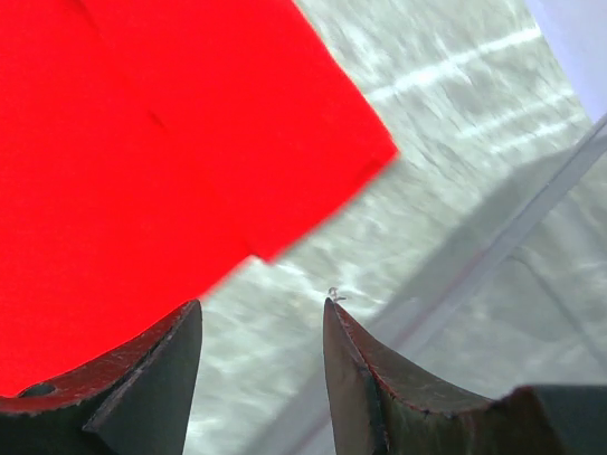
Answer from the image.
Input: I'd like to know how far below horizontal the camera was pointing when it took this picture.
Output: 74°
